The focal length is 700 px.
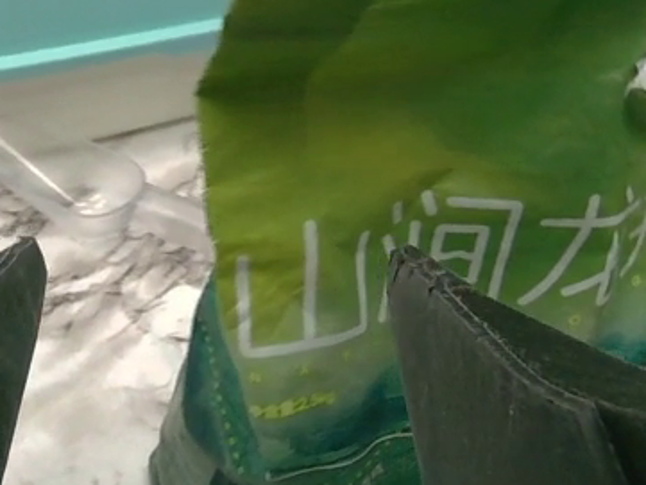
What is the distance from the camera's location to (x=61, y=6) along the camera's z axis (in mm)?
392

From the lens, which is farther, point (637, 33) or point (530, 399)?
point (637, 33)

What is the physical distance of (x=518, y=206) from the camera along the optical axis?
19.8 cm

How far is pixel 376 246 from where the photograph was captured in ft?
0.614

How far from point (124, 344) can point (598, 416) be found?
0.352 m

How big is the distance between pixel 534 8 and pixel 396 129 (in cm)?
4.1

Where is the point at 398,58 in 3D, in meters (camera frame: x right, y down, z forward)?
(0.017, -0.042, 0.157)

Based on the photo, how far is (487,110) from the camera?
17.9 centimetres

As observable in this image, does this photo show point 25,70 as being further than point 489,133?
Yes

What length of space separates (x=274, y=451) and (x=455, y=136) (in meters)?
0.102

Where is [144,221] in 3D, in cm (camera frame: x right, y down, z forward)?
(-11.4, -1.4, 43.6)

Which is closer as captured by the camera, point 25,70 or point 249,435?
point 249,435

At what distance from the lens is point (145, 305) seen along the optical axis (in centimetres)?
41.1

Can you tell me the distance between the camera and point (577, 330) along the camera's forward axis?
238 millimetres

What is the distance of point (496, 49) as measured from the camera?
167mm

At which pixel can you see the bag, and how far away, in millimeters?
[435,169], 183 millimeters

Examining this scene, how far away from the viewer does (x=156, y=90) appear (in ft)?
1.562

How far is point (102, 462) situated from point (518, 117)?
0.267 m
